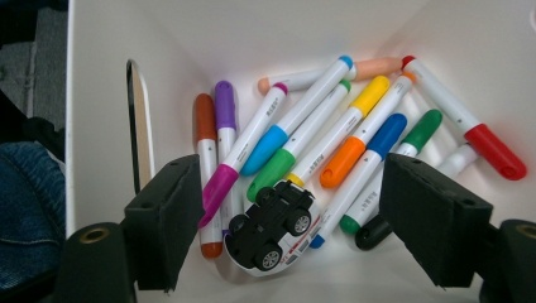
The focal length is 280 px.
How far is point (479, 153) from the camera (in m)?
0.214
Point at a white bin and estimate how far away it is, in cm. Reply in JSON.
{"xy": [196, 43], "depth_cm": 19.2}
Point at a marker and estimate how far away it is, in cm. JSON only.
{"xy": [488, 145], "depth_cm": 20.4}
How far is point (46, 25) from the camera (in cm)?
115.1
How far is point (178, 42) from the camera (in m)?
0.182
